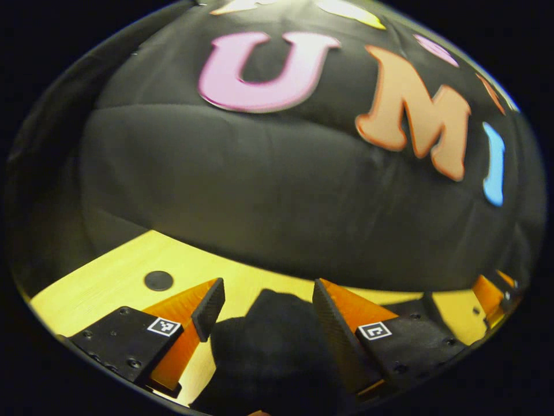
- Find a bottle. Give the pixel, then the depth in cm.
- I don't see the bottle anywhere in the frame.
